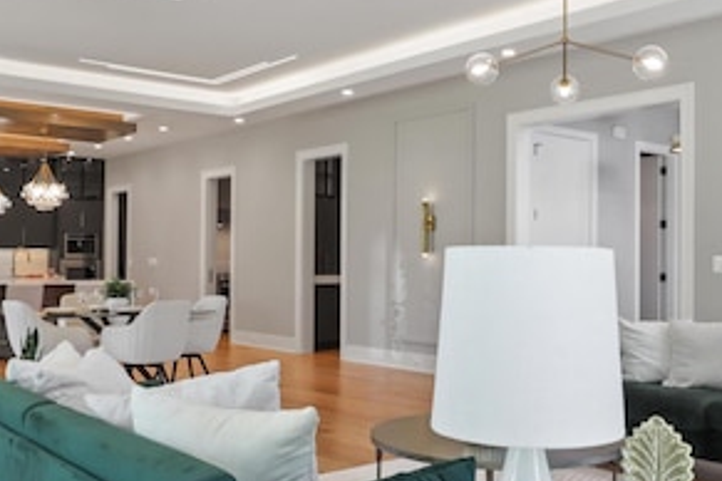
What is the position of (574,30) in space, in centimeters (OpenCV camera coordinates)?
(156, -152, 634)

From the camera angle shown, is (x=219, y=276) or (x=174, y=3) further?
(x=219, y=276)

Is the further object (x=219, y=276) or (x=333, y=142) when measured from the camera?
(x=219, y=276)

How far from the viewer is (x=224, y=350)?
10.5 metres

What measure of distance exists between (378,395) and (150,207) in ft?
23.3

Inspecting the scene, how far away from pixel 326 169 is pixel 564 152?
361 cm

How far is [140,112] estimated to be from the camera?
33.2 feet

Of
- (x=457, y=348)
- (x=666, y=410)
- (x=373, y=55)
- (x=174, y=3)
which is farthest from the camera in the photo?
(x=373, y=55)

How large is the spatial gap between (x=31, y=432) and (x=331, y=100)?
23.6 feet

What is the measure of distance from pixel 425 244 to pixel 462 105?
4.53ft

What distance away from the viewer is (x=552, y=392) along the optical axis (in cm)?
120

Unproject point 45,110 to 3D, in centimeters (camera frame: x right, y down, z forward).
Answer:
(-351, -144, 994)

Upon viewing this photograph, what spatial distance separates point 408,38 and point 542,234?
6.86 feet

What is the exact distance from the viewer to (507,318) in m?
1.23

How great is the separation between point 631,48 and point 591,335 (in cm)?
596

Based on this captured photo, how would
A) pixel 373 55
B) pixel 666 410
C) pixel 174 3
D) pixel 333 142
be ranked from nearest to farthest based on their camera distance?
pixel 666 410 → pixel 174 3 → pixel 373 55 → pixel 333 142

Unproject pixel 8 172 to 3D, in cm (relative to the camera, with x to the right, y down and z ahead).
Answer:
(-535, -102, 1351)

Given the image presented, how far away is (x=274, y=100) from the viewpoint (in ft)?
30.7

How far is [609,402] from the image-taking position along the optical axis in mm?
1238

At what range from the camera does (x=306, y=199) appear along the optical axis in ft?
33.3

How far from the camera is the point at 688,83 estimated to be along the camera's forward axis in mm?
6338

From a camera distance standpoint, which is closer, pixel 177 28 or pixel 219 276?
pixel 177 28

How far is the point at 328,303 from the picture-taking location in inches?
423
